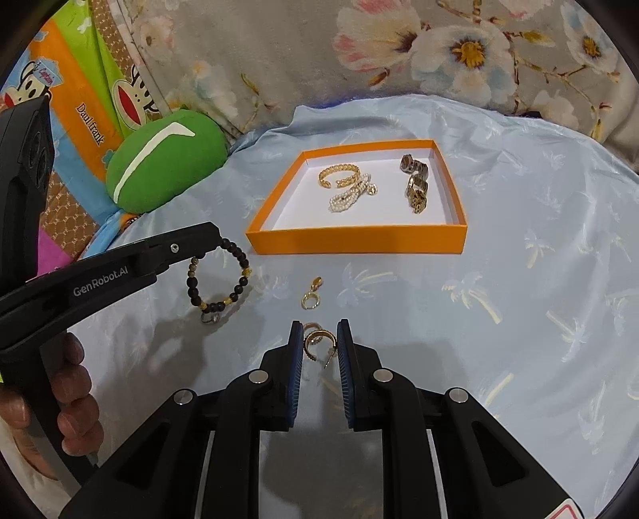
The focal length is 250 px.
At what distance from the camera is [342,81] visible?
0.41 m

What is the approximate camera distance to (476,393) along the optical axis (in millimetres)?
116

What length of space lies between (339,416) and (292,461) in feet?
0.14

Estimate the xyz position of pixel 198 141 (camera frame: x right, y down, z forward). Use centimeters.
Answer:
(-30.7, -31.9, 50.5)

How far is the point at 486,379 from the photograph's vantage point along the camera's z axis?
0.12 m

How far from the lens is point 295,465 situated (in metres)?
0.11

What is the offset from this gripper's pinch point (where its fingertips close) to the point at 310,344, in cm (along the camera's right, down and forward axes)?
(-0.9, 1.8, 4.4)

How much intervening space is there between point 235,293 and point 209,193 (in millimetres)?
301

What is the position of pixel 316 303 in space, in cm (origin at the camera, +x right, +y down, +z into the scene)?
(-0.4, 2.8, 19.6)

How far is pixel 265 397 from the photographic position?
7.2 cm

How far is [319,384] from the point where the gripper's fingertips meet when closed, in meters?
0.04

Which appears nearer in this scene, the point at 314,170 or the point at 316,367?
the point at 316,367

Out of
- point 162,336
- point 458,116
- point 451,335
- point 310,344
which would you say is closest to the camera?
point 451,335

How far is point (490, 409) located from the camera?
0.346 feet

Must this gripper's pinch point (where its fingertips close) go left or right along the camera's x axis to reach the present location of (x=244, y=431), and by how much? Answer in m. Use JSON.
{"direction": "left", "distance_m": 0.022}

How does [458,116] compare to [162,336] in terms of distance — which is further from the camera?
[458,116]

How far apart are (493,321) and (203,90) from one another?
0.72 meters

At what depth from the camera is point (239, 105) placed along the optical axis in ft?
1.64

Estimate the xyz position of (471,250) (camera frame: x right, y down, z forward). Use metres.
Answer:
(0.133, -0.016, 0.192)

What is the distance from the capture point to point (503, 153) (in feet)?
0.84

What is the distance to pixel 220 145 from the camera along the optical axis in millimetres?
542

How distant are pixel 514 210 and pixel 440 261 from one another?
12.6cm

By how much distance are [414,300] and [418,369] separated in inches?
2.14

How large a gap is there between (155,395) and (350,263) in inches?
8.60

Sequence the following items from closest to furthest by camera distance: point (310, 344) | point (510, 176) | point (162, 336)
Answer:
point (310, 344) → point (162, 336) → point (510, 176)

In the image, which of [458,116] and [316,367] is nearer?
[316,367]

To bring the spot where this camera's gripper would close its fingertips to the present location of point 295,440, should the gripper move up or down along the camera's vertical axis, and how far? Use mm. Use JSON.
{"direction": "down", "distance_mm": 70}
